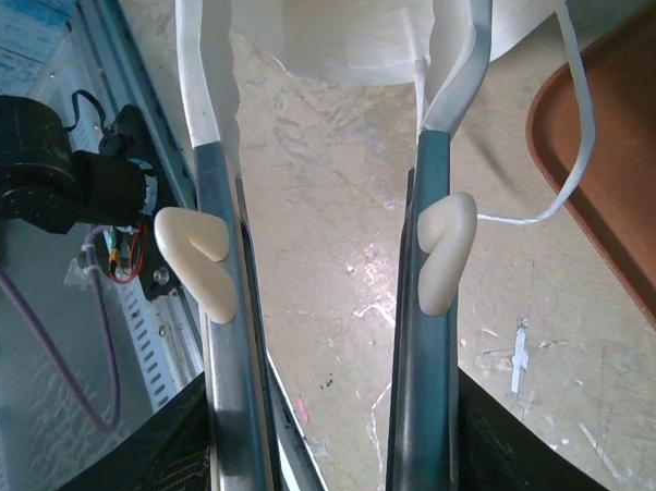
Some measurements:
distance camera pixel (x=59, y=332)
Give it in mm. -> 492 mm.
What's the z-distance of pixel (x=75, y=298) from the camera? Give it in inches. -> 18.8 in.
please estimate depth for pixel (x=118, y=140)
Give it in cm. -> 42.2 cm.
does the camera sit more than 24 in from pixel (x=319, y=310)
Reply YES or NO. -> NO.
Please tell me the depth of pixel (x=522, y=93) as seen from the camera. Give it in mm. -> 222 mm.
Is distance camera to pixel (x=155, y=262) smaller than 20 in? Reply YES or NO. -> YES.
